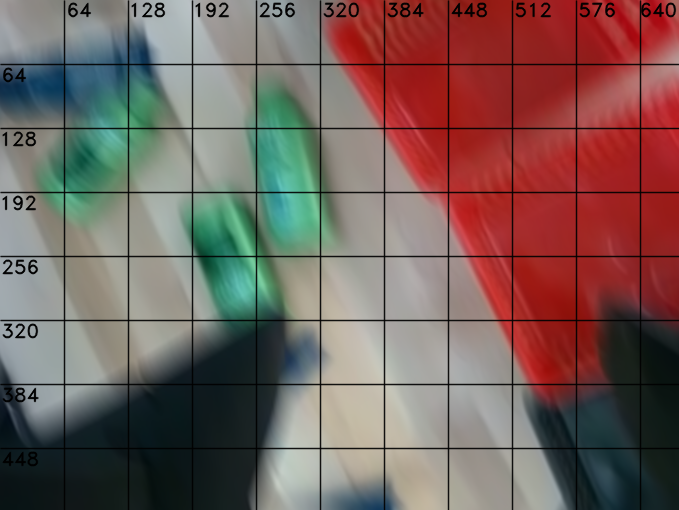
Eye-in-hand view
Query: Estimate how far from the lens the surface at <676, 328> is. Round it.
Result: approx. 9 centimetres
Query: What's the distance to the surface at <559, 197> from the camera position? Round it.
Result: approx. 33 centimetres
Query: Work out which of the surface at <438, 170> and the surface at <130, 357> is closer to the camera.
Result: the surface at <438, 170>
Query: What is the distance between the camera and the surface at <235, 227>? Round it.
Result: approx. 36 centimetres
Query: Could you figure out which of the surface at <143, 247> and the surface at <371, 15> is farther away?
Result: the surface at <143, 247>
